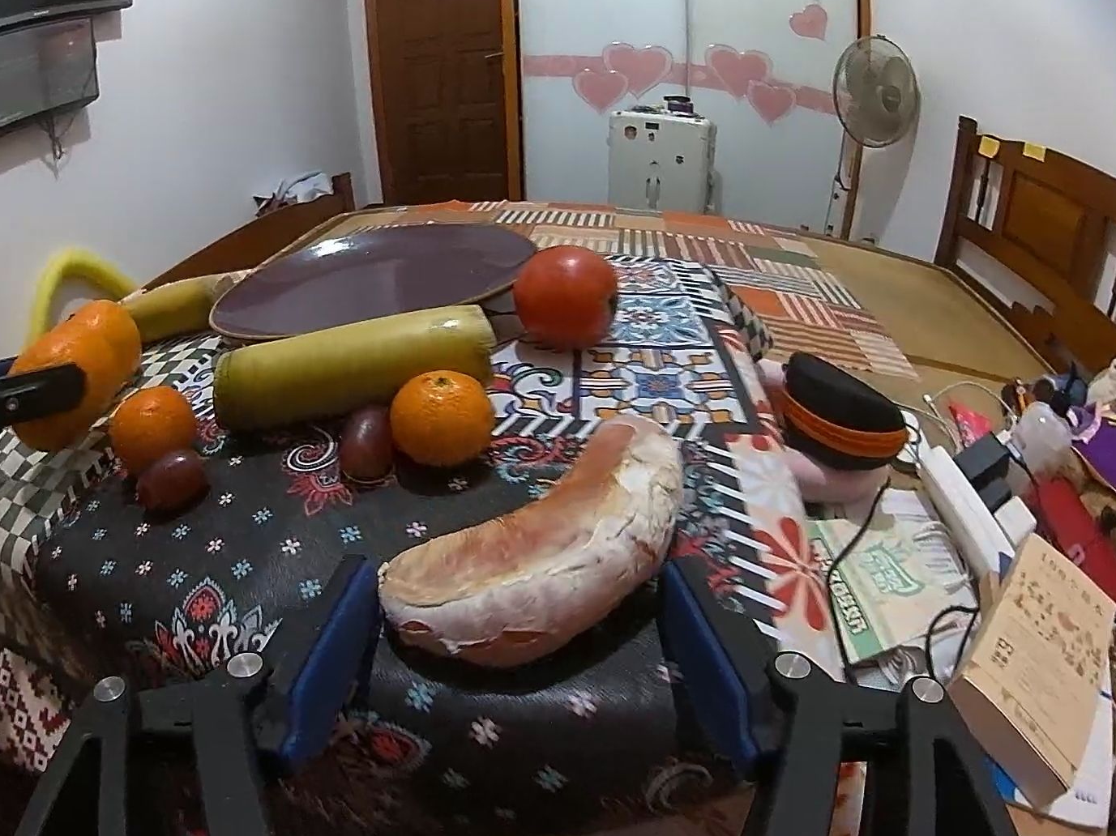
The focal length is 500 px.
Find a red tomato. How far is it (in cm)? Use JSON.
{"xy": [566, 295], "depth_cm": 20.4}
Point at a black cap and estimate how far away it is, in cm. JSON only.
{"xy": [842, 412], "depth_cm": 33.1}
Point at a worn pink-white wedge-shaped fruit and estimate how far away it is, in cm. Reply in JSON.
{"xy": [546, 570], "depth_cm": 10.0}
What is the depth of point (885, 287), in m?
0.852
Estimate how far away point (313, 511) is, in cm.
14.8
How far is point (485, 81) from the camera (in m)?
2.150
